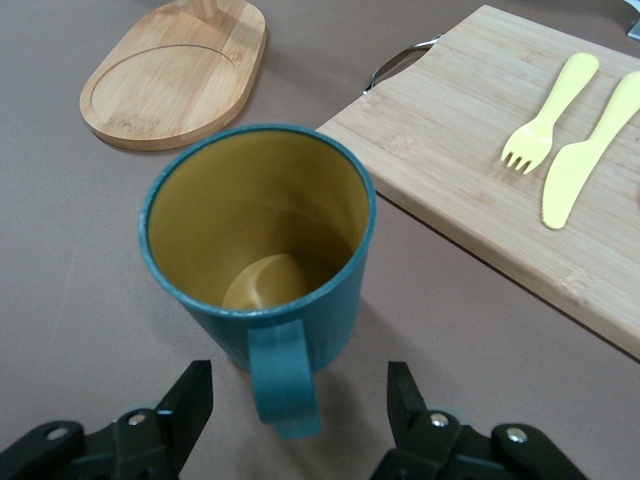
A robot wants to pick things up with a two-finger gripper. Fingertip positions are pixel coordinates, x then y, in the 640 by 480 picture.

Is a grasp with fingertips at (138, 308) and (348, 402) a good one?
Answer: Yes

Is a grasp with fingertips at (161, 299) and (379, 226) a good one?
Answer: Yes

